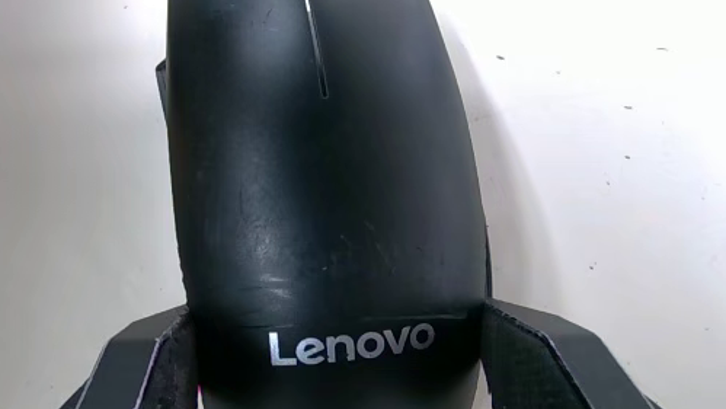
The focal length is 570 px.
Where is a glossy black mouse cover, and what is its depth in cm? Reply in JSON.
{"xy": [332, 226], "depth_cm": 9.0}
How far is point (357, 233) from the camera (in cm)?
9.0
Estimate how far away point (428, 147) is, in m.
0.100
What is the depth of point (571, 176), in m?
0.137
